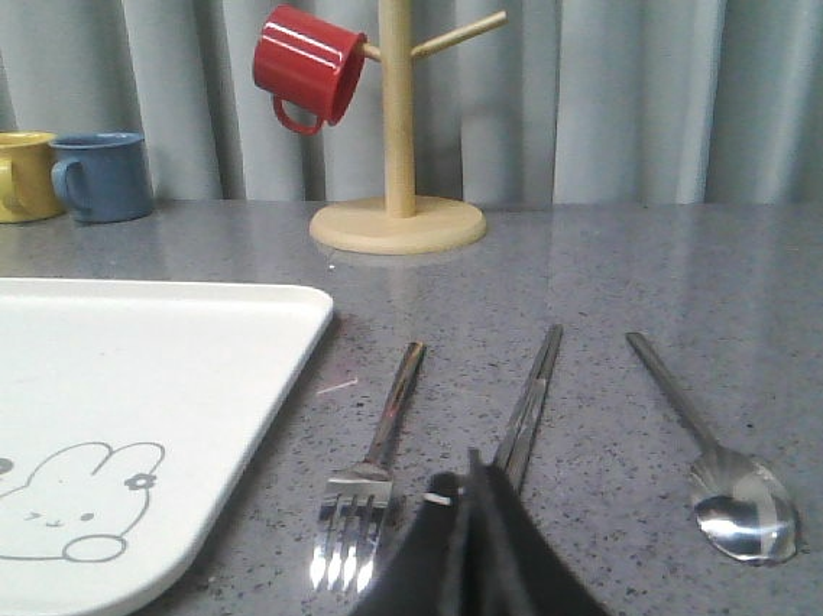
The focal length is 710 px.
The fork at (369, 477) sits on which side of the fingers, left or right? Left.
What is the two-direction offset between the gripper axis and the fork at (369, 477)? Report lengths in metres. Left 0.037 m / down 0.072 m.
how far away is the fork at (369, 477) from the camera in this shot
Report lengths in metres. 0.262 m.
